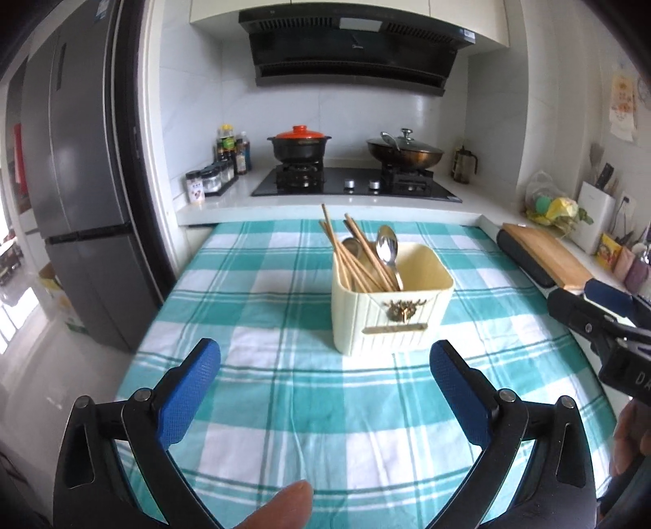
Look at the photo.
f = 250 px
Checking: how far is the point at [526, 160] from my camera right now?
67.9 centimetres
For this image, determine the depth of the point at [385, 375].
33.5 centimetres
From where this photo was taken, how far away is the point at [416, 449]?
23.5 centimetres
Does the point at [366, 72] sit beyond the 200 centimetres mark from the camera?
No
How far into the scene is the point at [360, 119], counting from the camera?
107.2 centimetres
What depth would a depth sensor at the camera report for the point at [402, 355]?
36.3 centimetres
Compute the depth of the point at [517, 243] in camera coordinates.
55.2 centimetres
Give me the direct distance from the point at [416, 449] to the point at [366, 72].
127.9 centimetres
